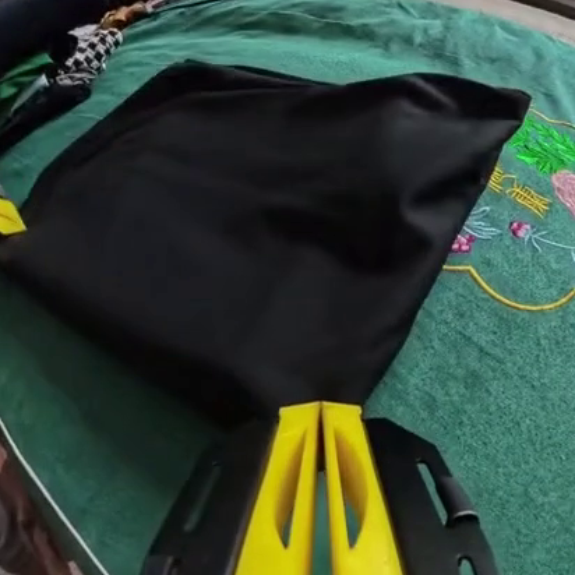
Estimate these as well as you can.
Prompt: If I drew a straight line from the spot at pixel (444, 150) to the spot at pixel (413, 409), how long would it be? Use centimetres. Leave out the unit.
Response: 21.4

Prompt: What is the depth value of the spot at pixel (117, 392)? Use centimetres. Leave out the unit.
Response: 28.2

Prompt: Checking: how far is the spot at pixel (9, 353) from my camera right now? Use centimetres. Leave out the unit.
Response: 33.8

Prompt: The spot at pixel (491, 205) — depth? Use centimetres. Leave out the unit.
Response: 32.9

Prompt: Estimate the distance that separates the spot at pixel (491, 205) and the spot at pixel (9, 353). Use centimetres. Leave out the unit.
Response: 47.1

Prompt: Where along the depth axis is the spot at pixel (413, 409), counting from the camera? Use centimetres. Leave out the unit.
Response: 23.3

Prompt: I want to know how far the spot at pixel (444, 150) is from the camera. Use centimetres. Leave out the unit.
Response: 31.0

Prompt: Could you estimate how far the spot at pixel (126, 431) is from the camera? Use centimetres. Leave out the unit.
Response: 26.1

